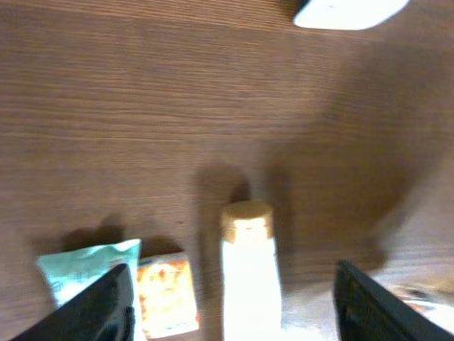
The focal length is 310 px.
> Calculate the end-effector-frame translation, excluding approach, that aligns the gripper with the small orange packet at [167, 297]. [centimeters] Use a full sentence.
The in-plane displacement between the gripper axis and the small orange packet at [167, 297] amounts to 6.2 centimetres left and 15.8 centimetres down.
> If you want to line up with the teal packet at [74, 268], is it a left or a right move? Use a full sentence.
With the gripper as reference, the teal packet at [74, 268] sits to the left.
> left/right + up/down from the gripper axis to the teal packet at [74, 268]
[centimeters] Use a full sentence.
The alignment correction needed for the teal packet at [74, 268] in the gripper's own frame is 13.4 centimetres left and 11.5 centimetres down.
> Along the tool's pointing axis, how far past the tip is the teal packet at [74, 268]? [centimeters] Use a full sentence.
The along-axis distance from the fingertips to the teal packet at [74, 268] works out to 12.2 centimetres.
